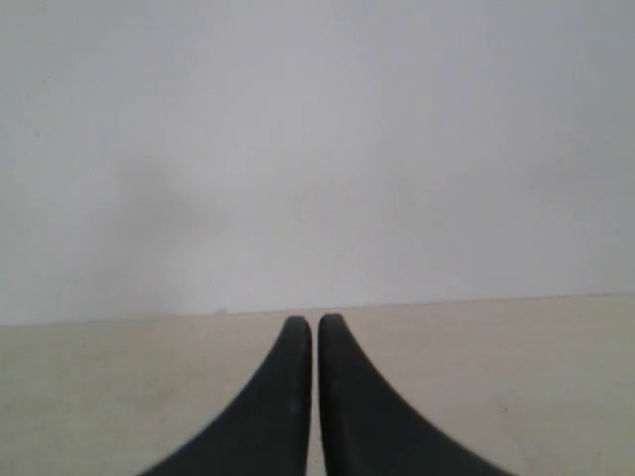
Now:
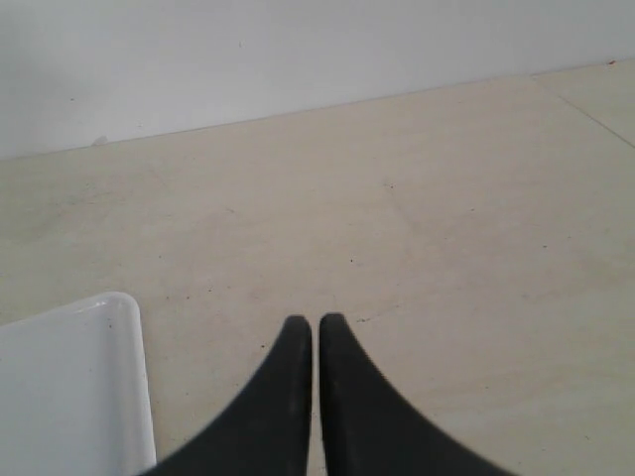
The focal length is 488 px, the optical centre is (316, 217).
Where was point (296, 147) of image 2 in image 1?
[401, 344]
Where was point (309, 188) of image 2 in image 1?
[413, 394]
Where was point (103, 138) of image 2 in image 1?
[224, 309]
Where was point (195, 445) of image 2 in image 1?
on the gripper
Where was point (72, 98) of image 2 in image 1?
[207, 273]
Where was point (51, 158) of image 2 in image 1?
[177, 322]
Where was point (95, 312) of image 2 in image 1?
out of view
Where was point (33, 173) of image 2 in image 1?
[160, 335]
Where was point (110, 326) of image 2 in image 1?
out of view
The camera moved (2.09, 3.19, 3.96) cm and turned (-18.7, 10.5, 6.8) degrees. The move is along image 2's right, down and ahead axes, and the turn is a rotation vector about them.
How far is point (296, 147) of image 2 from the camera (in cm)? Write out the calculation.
In image 1: (401, 344)
Lens distortion: small
Corrected for the turn = (401, 344) rotated by (18.7, -10.5, -6.8) degrees = (314, 176)
Shift in y = 176 - 147 = 29 px
Pixels from centre = 176 - 217 = -41 px
Depth = (focal length · move down - pixels from centre · move ahead) / shift = (488 · 3.19 - (-41) · 3.96) / 29 = (1556.72 - (-162.36)) / 29 = 1719.08 / 29 = 59.3 cm
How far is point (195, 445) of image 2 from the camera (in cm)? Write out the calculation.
In image 1: it moves with the camera, so can't triangulate
Depth by eye ≈ 6.7 cm
